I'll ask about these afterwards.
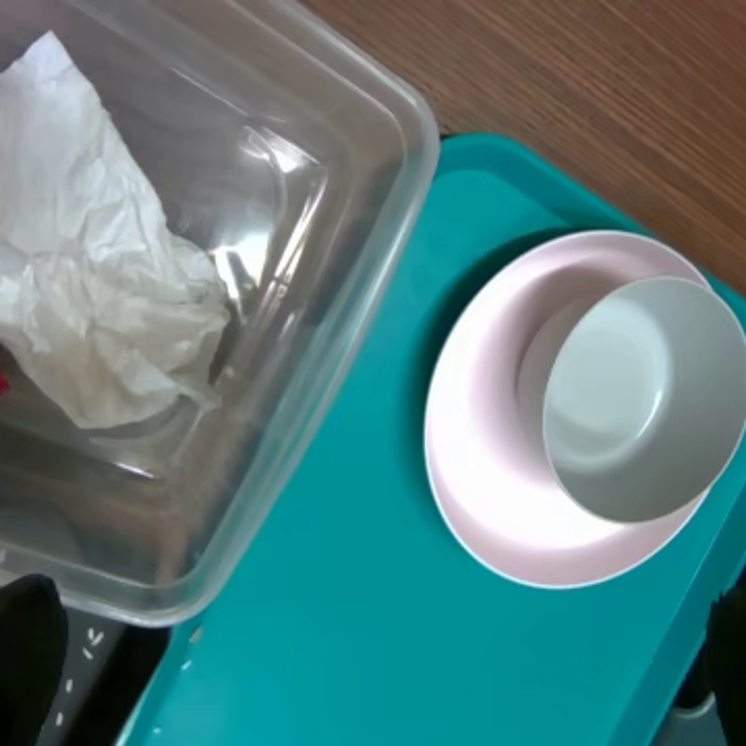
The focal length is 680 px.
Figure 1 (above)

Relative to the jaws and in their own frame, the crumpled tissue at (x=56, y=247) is 12 cm to the left, 1 cm up and 17 cm forward.
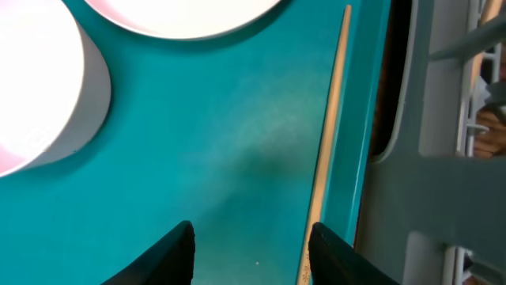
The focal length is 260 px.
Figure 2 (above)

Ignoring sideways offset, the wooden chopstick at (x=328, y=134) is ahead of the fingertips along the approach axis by 9 cm.
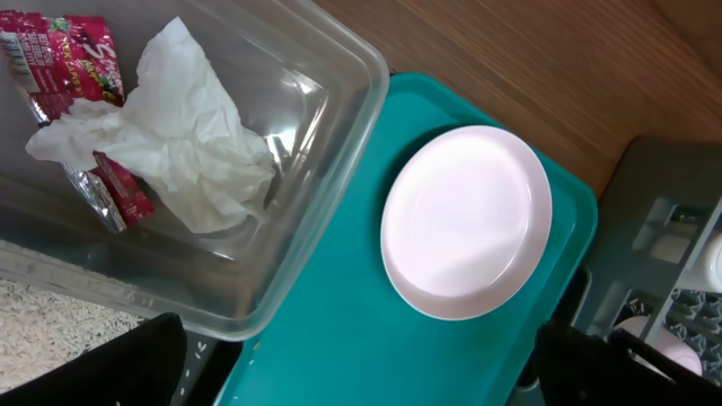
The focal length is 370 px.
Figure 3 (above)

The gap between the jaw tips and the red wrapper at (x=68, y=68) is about 25 cm.
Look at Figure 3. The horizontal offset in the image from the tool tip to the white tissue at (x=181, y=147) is 12 cm to the left.
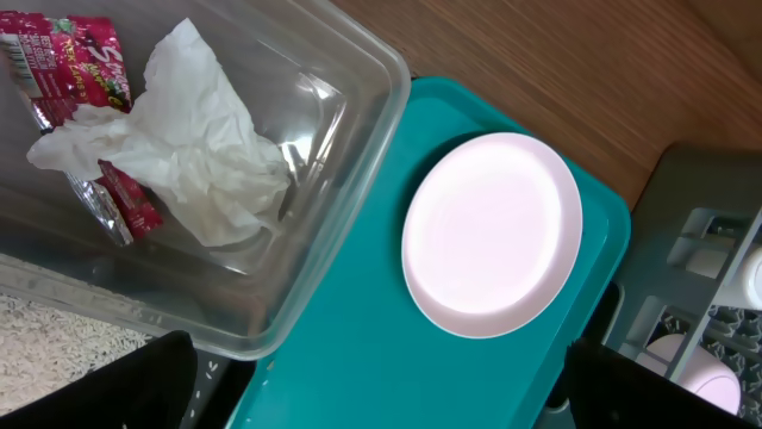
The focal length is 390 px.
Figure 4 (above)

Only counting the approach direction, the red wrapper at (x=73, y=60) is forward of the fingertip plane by 17 cm.
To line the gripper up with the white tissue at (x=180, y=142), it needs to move 13 cm to the left.
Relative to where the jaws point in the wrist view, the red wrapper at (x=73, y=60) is 6 cm up.
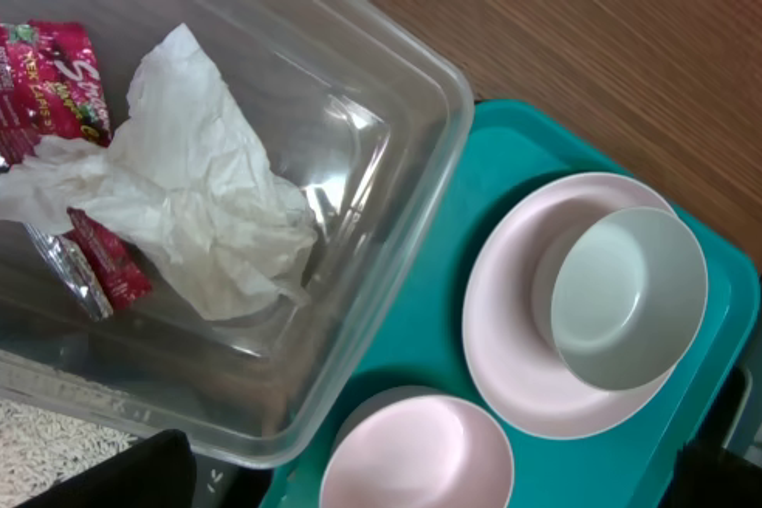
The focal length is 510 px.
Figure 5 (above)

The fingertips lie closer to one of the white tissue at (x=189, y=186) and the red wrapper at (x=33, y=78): the white tissue.
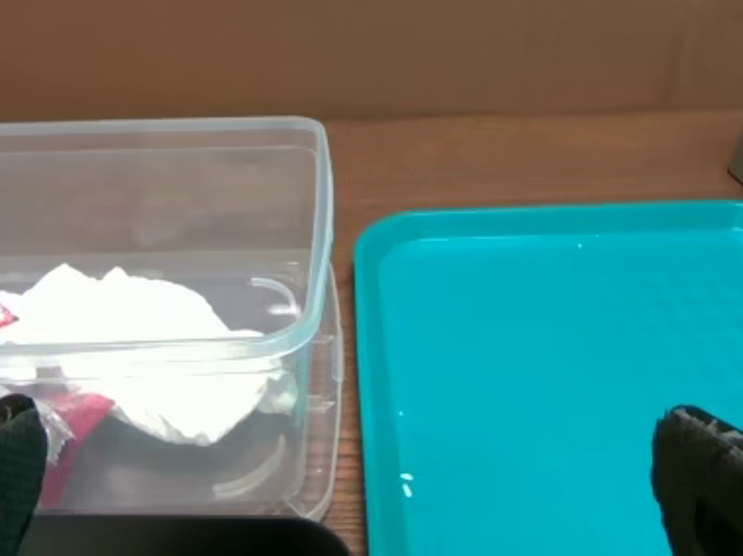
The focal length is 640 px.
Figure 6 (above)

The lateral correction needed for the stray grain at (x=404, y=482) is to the right.
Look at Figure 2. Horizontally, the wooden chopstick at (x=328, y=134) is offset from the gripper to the right.
